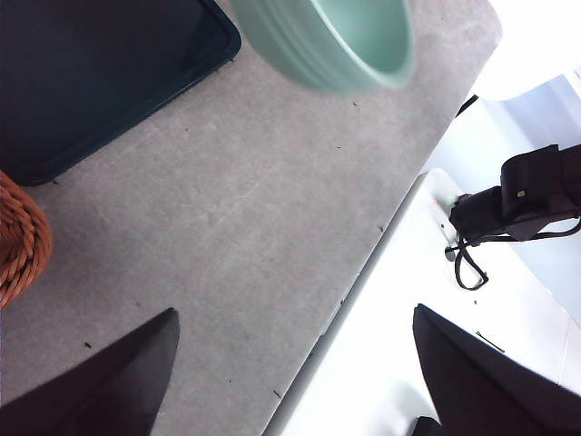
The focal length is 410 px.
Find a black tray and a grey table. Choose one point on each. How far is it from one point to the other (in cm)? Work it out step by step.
Black tray: at (90, 81), depth ≈ 33.9 cm
Grey table: at (236, 236), depth ≈ 37.7 cm
Offset across the image ≈ 17.2 cm
Depth offset = 37.7 - 33.9 = 3.8 cm
Straight-line distance = sqrt(offset across the image^2 + depth offset^2) = sqrt(17.2^2 + 3.8^2) = 17.6 cm
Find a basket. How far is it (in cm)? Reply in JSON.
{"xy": [17, 240], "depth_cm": 24.3}
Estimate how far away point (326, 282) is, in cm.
41.6
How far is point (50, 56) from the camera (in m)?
0.327
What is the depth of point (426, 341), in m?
0.109
